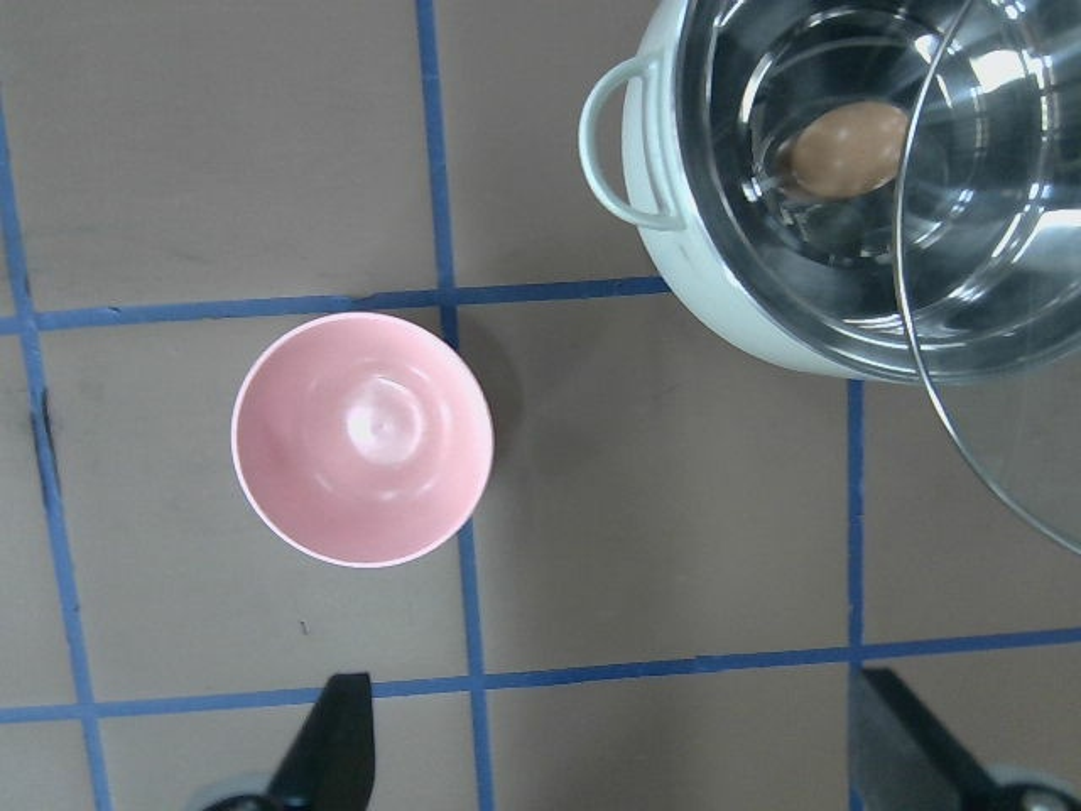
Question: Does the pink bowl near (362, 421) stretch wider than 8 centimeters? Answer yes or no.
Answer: yes

